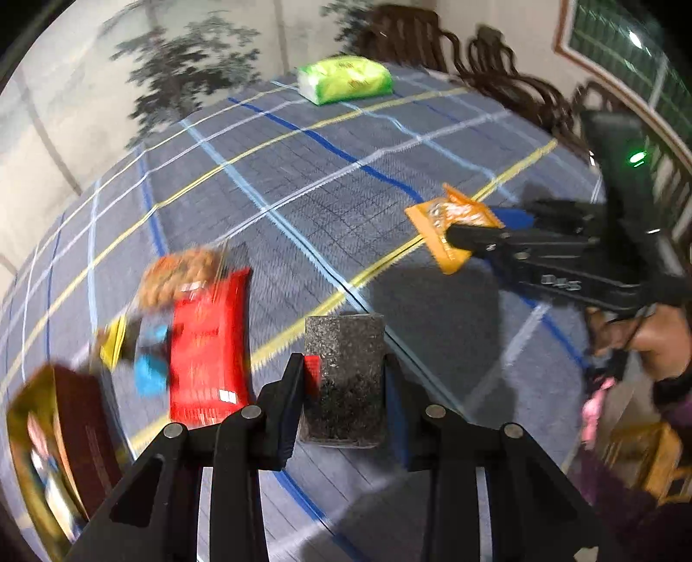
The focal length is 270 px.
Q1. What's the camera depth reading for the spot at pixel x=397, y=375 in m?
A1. 0.096 m

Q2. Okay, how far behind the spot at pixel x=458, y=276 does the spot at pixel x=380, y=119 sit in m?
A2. 0.118 m

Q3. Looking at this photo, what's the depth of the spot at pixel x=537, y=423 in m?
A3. 0.130 m

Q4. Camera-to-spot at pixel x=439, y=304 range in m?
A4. 0.173 m

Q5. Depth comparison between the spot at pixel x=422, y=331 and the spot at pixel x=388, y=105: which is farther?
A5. the spot at pixel x=388, y=105

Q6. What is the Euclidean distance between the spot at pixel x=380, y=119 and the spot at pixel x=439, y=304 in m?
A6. 0.274 m

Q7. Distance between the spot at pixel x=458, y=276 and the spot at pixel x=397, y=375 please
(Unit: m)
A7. 0.117 m

